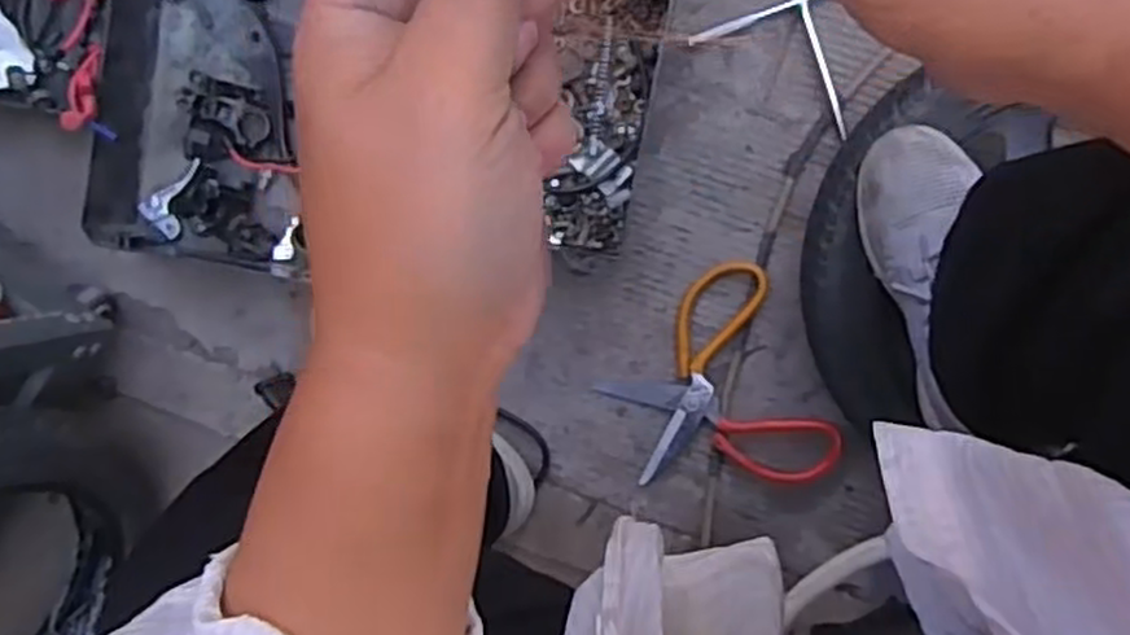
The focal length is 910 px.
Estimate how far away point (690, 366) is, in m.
0.741
